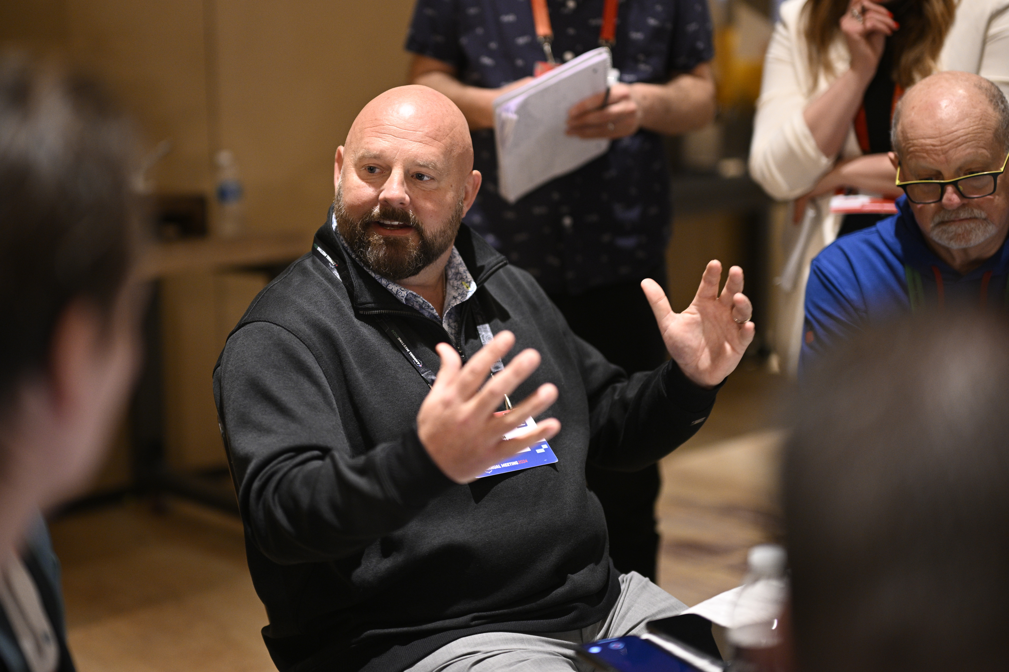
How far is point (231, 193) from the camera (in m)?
4.117
